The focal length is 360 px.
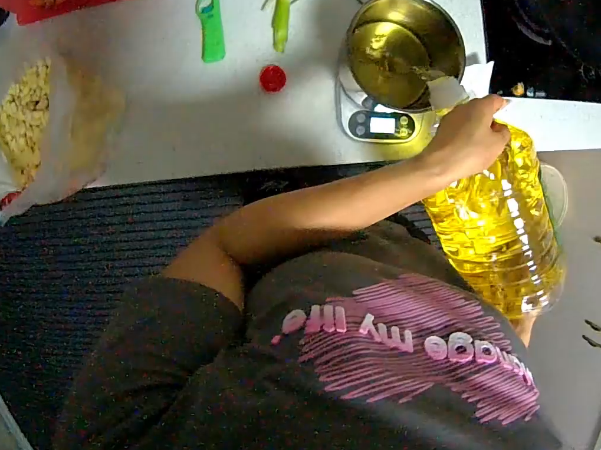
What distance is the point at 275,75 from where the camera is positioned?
20.79 inches

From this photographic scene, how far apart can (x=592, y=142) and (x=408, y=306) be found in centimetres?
76.9

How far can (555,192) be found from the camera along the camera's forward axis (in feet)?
3.55

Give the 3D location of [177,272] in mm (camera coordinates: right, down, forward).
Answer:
(-104, 40, 291)

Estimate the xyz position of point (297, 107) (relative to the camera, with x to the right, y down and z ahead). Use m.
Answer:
(-0.010, -0.183, 0.555)

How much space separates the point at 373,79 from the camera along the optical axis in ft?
1.77

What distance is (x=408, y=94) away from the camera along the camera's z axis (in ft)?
1.79

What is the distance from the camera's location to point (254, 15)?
51.9cm

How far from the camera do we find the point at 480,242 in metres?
0.42

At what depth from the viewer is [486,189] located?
40.5 cm

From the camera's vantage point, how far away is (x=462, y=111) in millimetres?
293

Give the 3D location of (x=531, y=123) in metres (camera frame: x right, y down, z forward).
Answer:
(0.467, -0.204, 0.612)

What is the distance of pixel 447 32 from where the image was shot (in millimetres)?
436
